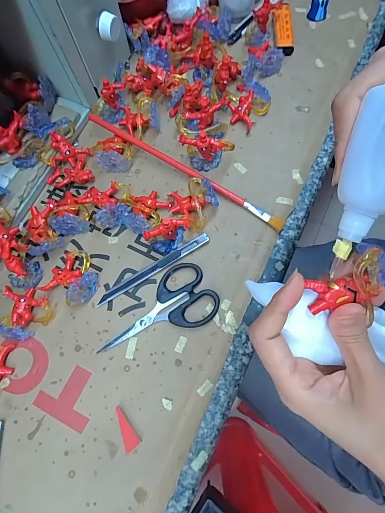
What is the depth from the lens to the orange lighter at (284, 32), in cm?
39.9
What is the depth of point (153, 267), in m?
0.321
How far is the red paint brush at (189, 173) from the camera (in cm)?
35.4
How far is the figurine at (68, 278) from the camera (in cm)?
31.7
